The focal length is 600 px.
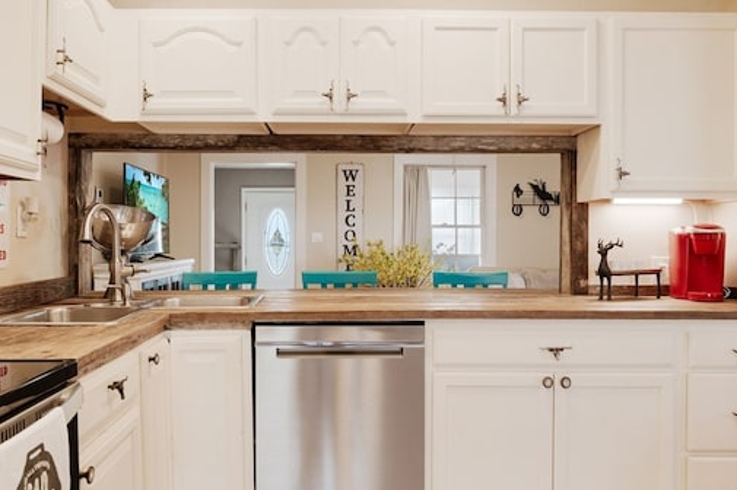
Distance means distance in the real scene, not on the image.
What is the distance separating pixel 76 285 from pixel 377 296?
1.34 meters

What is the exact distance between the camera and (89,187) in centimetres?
272

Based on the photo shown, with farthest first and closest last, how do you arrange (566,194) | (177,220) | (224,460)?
(177,220) > (566,194) > (224,460)

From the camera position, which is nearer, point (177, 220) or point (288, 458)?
point (288, 458)

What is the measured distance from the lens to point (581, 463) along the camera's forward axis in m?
2.23

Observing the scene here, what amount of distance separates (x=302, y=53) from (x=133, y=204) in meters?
2.15

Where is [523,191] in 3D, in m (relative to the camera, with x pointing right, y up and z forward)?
(1.22, 0.42, 4.81)

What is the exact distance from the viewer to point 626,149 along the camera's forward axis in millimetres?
2490

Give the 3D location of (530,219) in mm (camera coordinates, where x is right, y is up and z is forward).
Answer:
(1273, 202, 4793)

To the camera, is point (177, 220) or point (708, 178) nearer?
point (708, 178)

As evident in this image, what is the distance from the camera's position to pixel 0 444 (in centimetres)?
101

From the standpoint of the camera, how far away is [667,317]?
2.20m

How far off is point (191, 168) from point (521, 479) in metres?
3.97

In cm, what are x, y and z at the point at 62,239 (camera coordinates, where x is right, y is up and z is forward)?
(-134, 2, 261)

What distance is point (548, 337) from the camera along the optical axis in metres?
2.21

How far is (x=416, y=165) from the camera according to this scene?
4925 millimetres

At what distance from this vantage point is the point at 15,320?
1.96 m

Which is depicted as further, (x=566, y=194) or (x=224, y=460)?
(x=566, y=194)

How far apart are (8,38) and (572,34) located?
79.6 inches

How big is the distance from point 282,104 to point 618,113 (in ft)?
4.47

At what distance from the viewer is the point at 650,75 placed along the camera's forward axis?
2.48 metres

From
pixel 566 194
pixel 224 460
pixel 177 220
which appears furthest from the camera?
pixel 177 220

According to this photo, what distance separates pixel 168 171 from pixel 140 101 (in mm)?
2778
